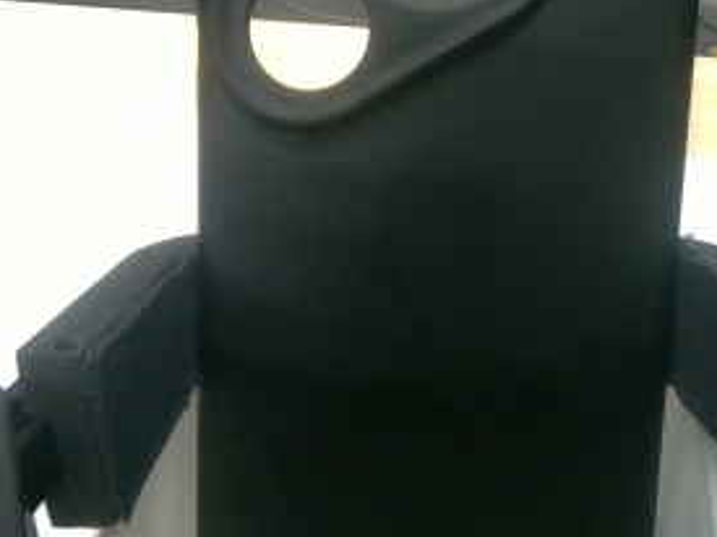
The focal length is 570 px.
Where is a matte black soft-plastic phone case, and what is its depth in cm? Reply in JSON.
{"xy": [439, 199], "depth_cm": 8.2}
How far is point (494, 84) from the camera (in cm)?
8.0
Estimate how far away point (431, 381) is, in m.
0.084
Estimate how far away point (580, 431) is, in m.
0.085
